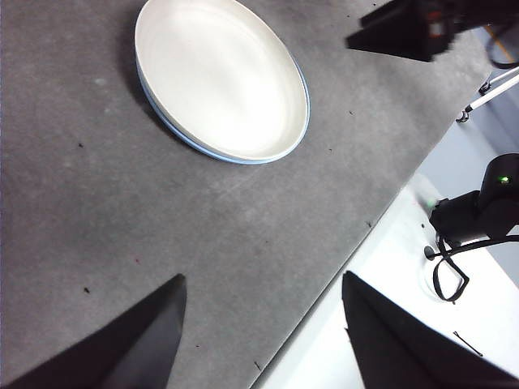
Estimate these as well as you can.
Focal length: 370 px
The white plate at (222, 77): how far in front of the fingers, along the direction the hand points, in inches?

Approx. 13.0 in

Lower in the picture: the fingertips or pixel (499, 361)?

Pixel (499, 361)

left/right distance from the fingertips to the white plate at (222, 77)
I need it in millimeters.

Left 50 mm

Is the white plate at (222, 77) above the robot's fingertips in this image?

Yes

